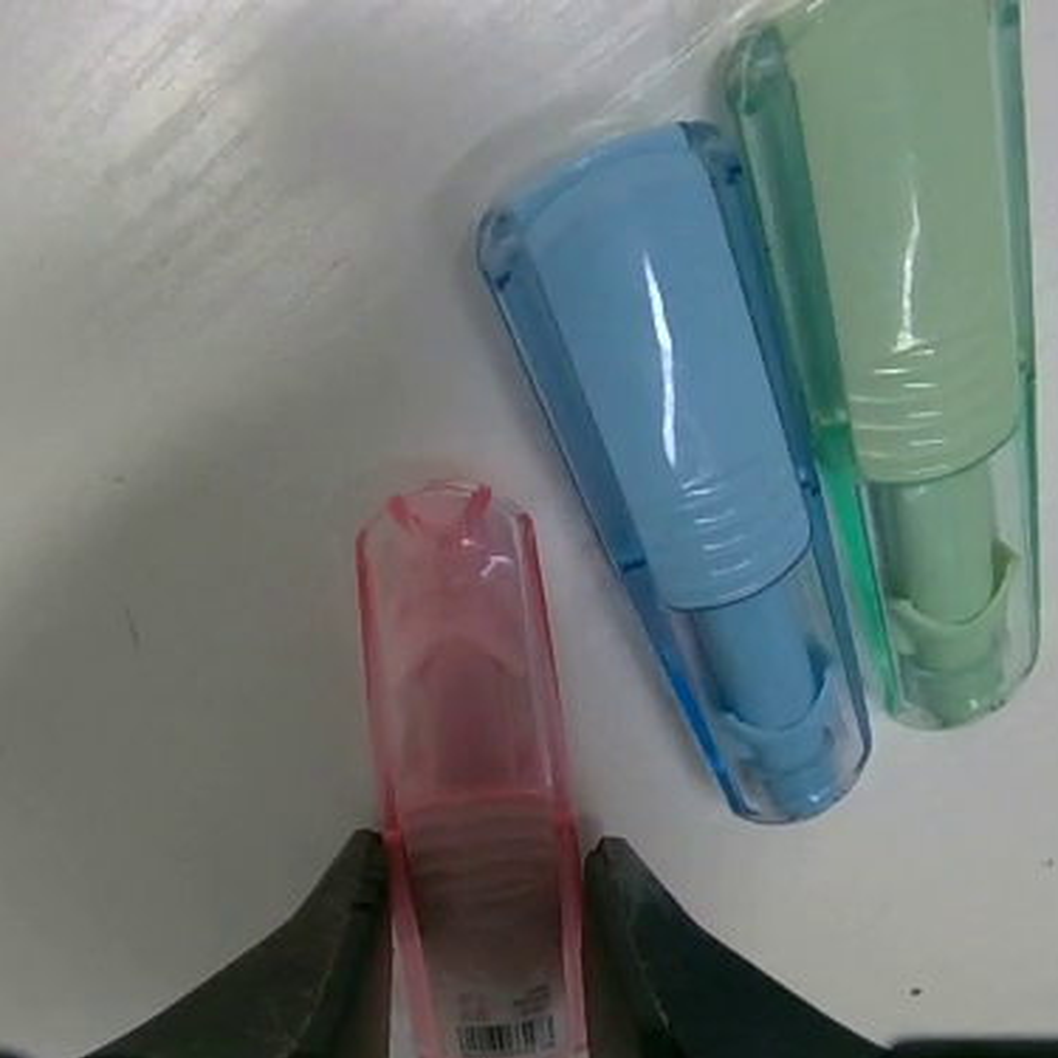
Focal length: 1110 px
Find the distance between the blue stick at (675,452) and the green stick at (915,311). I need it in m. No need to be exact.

Approximately 0.03 meters.

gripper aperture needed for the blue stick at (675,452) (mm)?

24 millimeters wide.

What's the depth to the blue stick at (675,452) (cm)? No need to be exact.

Maybe 11 centimeters.

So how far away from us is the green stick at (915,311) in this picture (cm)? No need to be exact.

11 centimeters, roughly.

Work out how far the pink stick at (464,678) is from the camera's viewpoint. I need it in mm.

127 millimeters from the camera.

